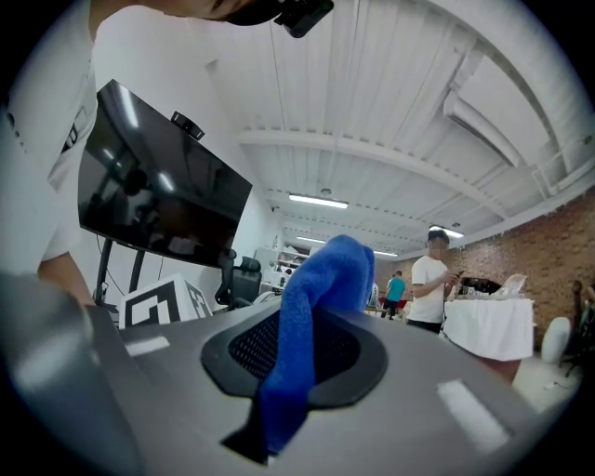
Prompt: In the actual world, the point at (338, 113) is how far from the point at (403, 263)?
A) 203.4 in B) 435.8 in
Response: A

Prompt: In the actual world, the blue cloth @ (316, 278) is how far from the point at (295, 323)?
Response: 1.2 in

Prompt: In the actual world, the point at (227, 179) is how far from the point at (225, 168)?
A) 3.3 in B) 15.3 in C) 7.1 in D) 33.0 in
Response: A

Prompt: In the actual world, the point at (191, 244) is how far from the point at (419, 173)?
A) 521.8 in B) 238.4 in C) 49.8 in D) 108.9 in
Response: D

